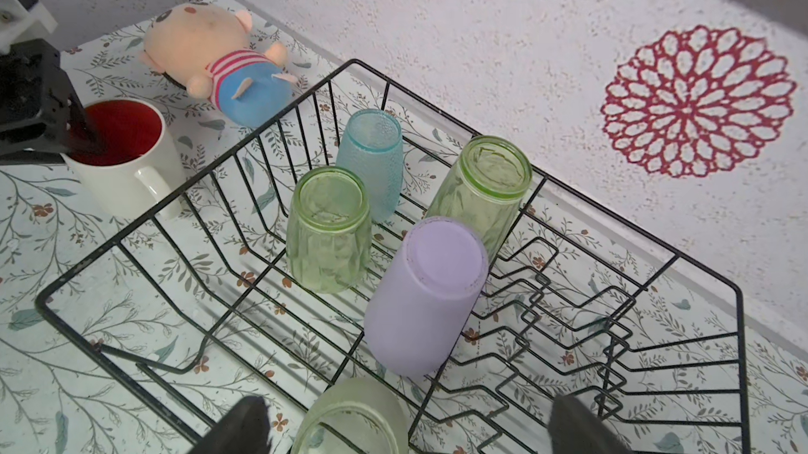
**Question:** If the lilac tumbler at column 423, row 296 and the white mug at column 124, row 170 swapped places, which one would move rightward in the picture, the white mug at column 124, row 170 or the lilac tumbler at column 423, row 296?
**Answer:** The white mug.

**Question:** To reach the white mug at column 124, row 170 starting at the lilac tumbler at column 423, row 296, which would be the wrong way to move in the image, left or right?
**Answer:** Right.

